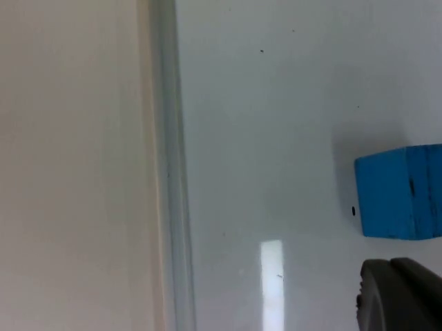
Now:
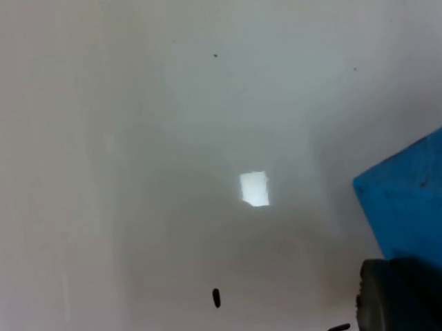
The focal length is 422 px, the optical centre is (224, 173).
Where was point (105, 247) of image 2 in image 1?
[305, 186]
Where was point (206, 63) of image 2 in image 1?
[350, 110]
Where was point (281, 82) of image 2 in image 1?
[382, 122]
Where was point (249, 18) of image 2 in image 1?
[369, 93]
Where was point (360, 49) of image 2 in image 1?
[416, 111]
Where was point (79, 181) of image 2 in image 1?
[297, 155]
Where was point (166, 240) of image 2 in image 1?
[330, 186]
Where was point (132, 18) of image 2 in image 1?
[322, 89]
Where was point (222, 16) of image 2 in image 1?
[357, 92]
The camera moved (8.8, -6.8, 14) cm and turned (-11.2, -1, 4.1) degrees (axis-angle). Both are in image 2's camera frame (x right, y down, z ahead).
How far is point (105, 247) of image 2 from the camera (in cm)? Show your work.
Same point in image 1: (305, 186)
Lens distortion: small
Corrected for the turn = (305, 186) rotated by (11.2, 1, -4.1) degrees = (312, 97)
Parallax in x = 312 − 105 = 207 px
Pixels from centre = 312 − 224 = 88 px
Depth = (focal length × move right − pixels from centre × move ahead) ÷ parallax = (422 × 8.8 − 88 × 14) ÷ 207 = (3713.6 − 1232) ÷ 207 = 2481.6 ÷ 207 = 12.0 cm
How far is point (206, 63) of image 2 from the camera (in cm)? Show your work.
Same point in image 1: (350, 110)
Lens distortion: small
Corrected for the turn = (350, 110) rotated by (11.2, 1, -4.1) degrees = (357, 12)
Parallax in x = 357 − 206 = 151 px
Pixels from centre = 357 − 224 = 133 px
Depth = (focal length × move right − pixels from centre × move ahead) ÷ parallax = (422 × 8.8 − 133 × 14) ÷ 151 = (3713.6 − 1862) ÷ 151 = 1851.6 ÷ 151 = 12.3 cm
